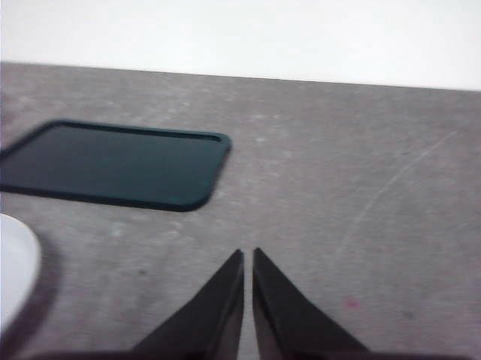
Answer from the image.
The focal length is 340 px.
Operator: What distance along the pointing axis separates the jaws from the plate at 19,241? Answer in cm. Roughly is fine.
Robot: The plate at 19,241: 14 centimetres.
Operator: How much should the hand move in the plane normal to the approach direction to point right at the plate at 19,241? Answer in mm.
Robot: Move the gripper 187 millimetres to the left and 77 millimetres down.
